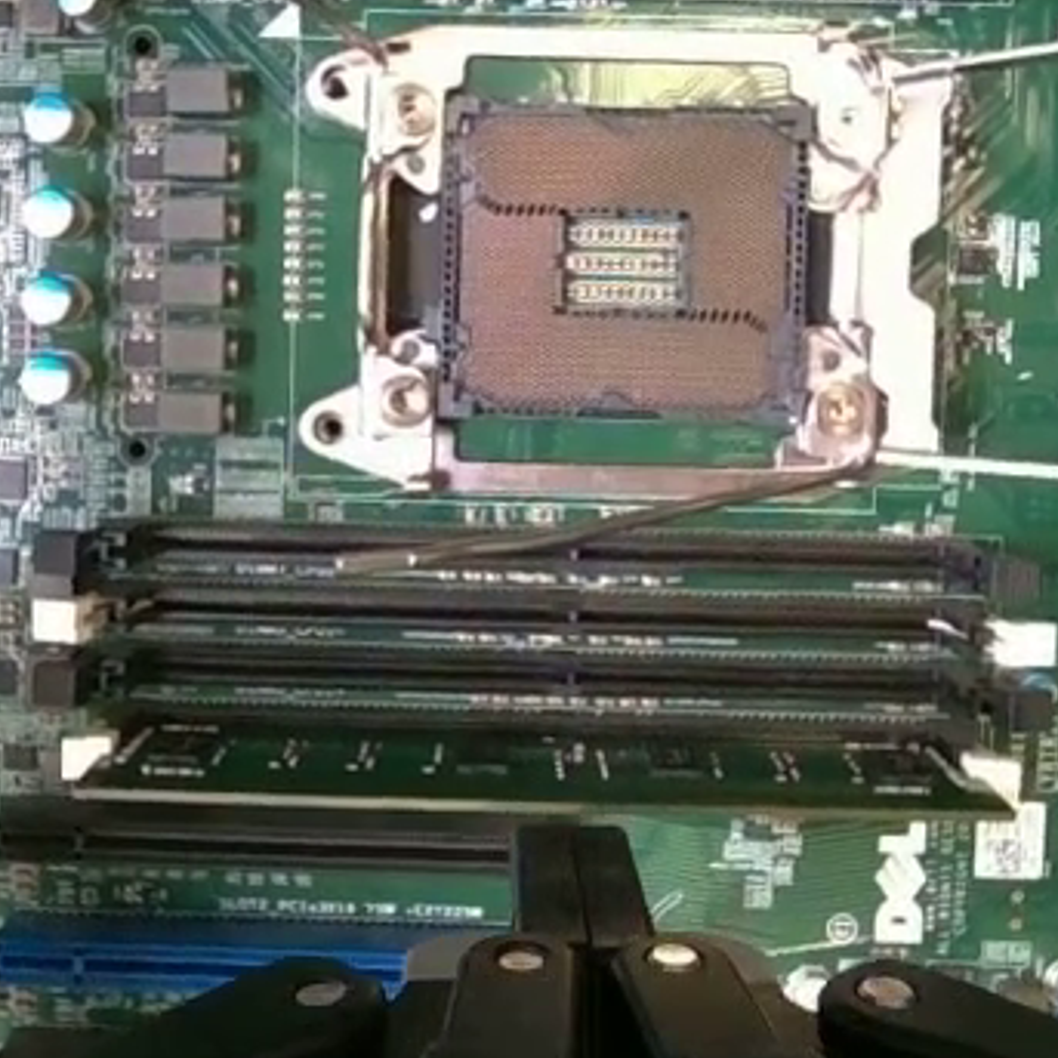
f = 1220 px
Q1. Trimming the picture from its right side, which would disappear sooner: the ram or the empty processor socket?
A1. the empty processor socket

Q2. If the image were displayed upside down on a monitor, which of the empty processor socket or the ram would a viewer see further up the screen?
A2. the ram

Q3. If you numbered the ram and the empty processor socket from right to left, which would get number 1: the empty processor socket or the ram?
A3. the empty processor socket

